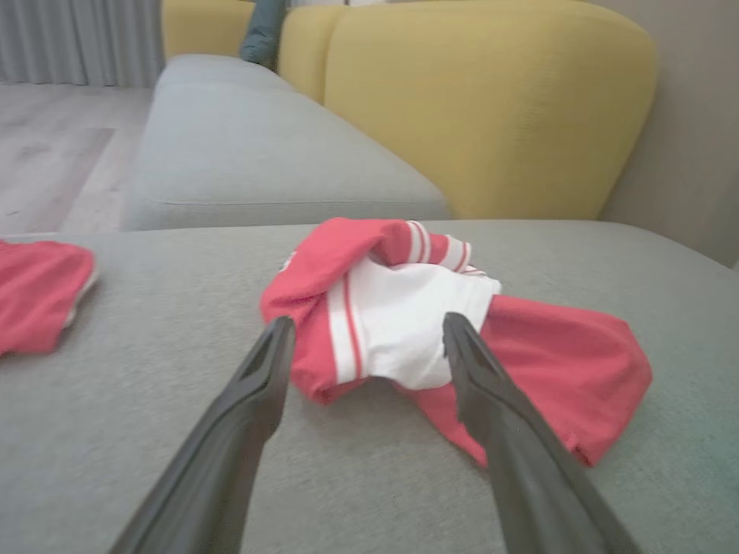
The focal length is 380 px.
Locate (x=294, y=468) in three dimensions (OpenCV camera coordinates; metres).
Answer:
(-0.037, 0.095, 0.181)

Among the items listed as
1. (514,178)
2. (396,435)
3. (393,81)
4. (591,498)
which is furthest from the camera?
(393,81)

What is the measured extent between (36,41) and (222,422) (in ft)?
12.98

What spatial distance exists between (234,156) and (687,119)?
80.5 centimetres

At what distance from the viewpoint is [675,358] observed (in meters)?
0.30

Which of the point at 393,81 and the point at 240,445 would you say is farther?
the point at 393,81

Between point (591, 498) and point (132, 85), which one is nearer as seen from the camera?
point (591, 498)

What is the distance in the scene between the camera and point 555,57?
59.4 cm

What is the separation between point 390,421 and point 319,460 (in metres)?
0.05

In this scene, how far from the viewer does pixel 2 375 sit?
0.653 ft

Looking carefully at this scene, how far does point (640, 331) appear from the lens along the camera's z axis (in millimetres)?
329

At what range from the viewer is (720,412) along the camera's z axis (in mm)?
264

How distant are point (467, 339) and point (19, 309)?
0.26 metres

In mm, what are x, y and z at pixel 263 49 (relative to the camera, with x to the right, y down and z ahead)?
(-581, -1251, 2088)

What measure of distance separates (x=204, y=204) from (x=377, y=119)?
2.256 feet

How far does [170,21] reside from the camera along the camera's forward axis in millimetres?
2249

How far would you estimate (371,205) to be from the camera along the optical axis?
648 millimetres

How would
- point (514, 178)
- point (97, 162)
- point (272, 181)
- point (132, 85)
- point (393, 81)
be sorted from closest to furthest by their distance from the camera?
point (272, 181) < point (514, 178) < point (393, 81) < point (97, 162) < point (132, 85)

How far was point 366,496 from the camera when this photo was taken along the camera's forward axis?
0.579 ft

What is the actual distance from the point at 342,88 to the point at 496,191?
86.5 cm

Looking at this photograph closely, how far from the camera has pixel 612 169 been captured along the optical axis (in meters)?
0.74

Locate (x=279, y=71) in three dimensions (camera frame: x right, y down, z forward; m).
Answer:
(-0.505, -1.161, 2.147)

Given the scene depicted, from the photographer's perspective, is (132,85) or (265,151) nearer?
(265,151)
